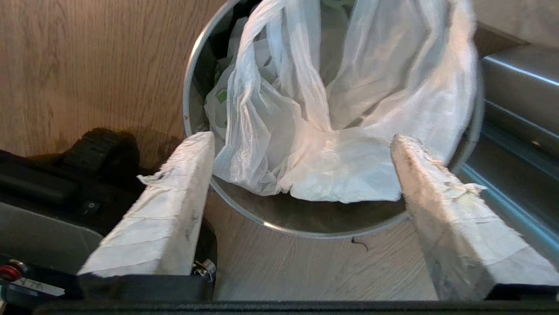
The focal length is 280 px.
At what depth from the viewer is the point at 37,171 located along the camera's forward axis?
14.46 inches

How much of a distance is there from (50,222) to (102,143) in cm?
17.5

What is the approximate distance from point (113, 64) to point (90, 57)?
1.74 inches

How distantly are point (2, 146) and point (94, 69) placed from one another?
303mm

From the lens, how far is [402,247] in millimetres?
631

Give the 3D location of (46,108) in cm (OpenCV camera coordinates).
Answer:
(-46.6, -10.0, 55.4)

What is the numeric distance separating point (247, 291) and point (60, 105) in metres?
0.600

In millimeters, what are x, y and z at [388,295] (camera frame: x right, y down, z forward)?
(270, 347, 708)

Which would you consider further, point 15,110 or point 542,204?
point 15,110

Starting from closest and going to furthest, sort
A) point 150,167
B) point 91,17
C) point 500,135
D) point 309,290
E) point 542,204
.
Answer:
point 542,204 → point 500,135 → point 91,17 → point 150,167 → point 309,290

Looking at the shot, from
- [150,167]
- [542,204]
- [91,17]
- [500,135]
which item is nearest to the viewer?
[542,204]

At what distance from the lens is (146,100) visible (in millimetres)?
529

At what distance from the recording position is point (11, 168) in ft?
1.176

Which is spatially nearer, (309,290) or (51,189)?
(51,189)

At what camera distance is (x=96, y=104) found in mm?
542

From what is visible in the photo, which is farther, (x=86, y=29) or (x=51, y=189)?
(x=86, y=29)

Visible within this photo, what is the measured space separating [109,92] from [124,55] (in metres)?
0.081

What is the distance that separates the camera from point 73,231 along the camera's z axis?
33.0 centimetres

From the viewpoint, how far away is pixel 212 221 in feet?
2.099

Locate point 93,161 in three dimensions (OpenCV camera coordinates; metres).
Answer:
(-0.289, 0.004, 0.431)

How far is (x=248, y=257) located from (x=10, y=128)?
0.581m

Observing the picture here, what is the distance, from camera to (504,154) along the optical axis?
0.369 meters

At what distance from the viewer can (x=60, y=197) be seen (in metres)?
0.344
